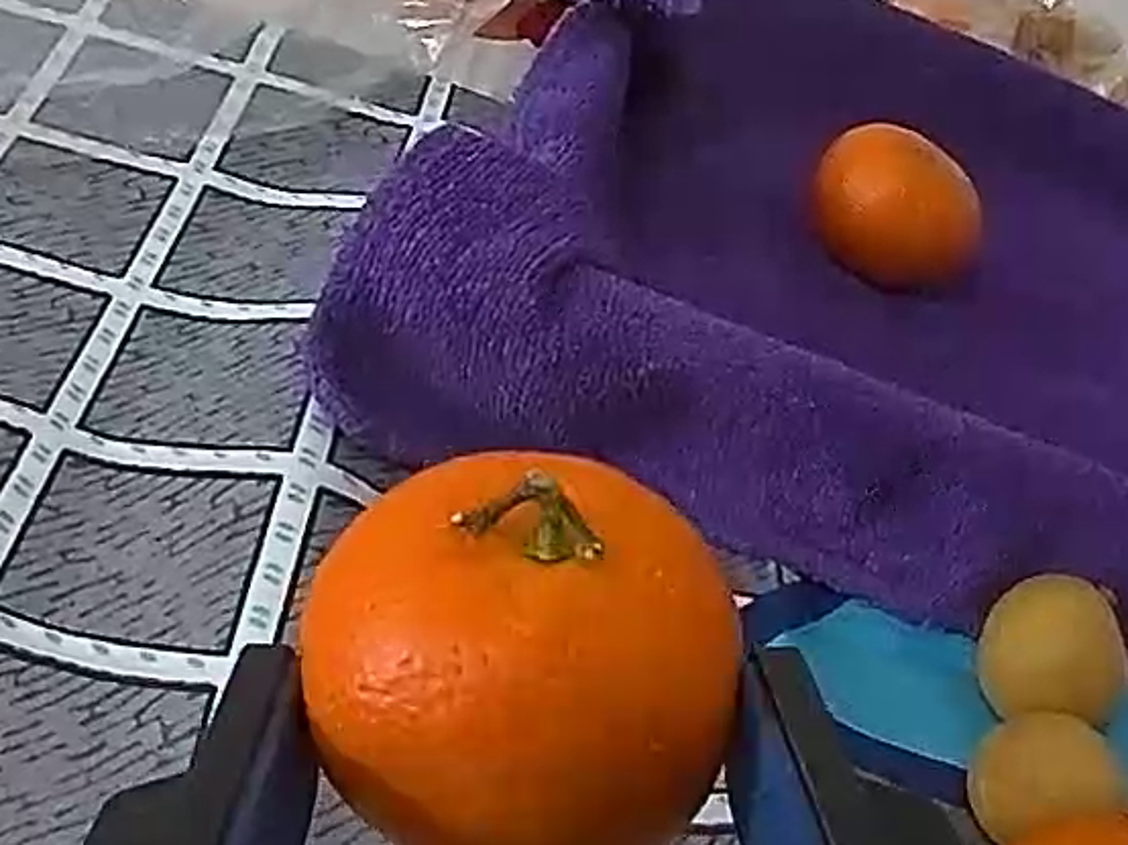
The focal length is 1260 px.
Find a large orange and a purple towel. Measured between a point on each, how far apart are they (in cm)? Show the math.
Large orange: at (522, 670), depth ≈ 10.0 cm
Purple towel: at (1051, 375), depth ≈ 27.9 cm
Offset across the image ≈ 12.8 cm
Depth offset = 27.9 - 10.0 = 17.9 cm
Total distance = √(offset across the image² + depth offset²) = √(12.8² + 17.9²) = 22.0 cm
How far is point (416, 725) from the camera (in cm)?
10.0
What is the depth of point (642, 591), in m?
0.11
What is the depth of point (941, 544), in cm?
20.2
